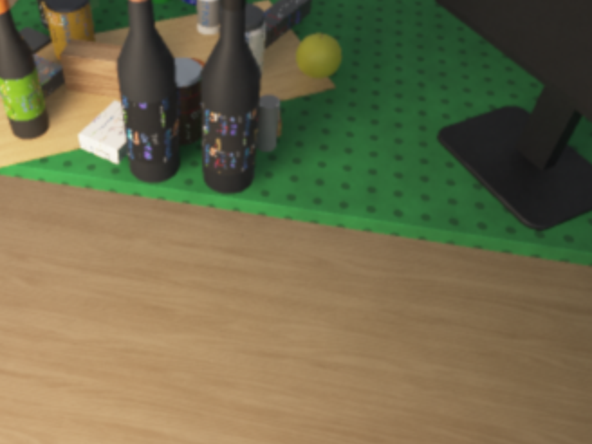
Camera distance of the block at pixel x=91, y=67? Answer in inches.
The block at pixel x=91, y=67 sits about 38.5 in away.
Camera distance of pixel x=186, y=145? Answer in inches.
Pixel x=186, y=145 sits about 37.9 in away.
Camera distance of the bottle at pixel x=230, y=100? Answer in inches.
The bottle at pixel x=230, y=100 sits about 30.7 in away.
Camera distance of pixel x=120, y=345? Answer in inches.
Pixel x=120, y=345 sits about 55.4 in away.
Camera distance of pixel x=556, y=217? Answer in inches.
Pixel x=556, y=217 sits about 36.7 in away.
Camera distance of pixel x=87, y=226? Answer in inches.
Pixel x=87, y=226 sits about 63.2 in away.
For this photo, is pixel x=524, y=58 or pixel x=538, y=275 closer to the camera?
Pixel x=524, y=58, by the look of it.
